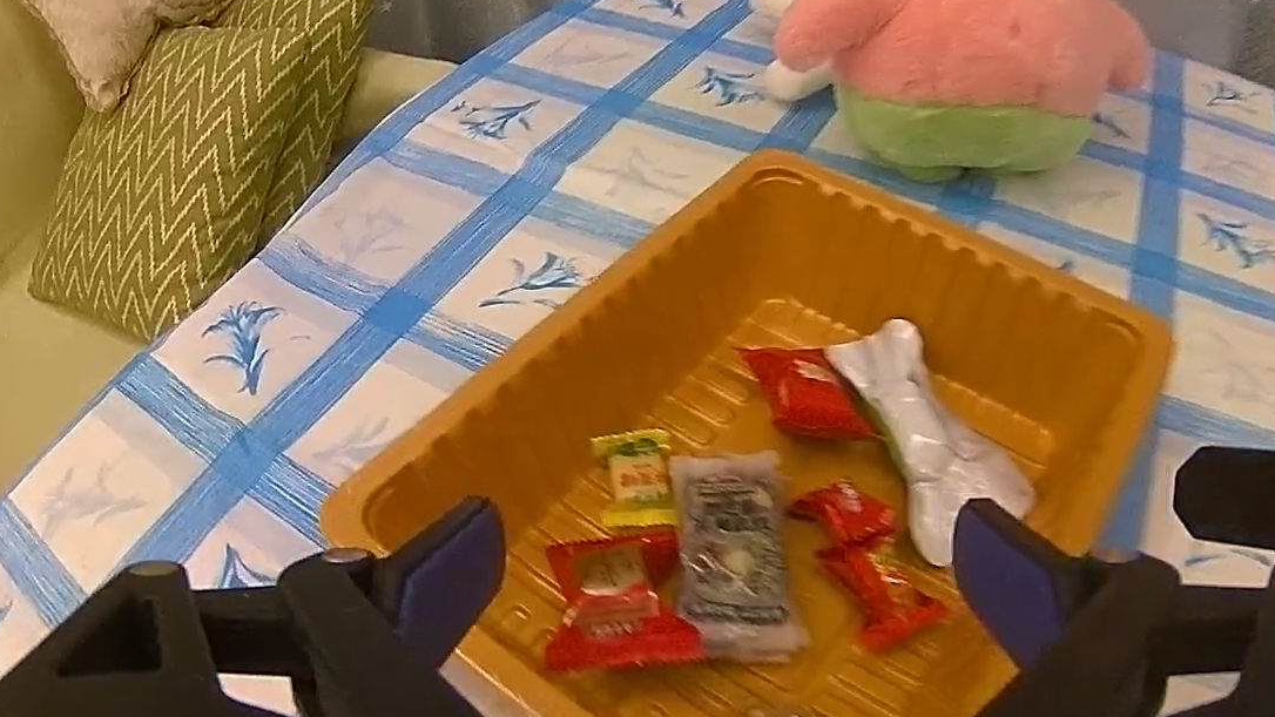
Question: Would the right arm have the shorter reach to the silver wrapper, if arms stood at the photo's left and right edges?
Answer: yes

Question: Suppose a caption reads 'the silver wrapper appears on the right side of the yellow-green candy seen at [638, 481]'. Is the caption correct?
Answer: yes

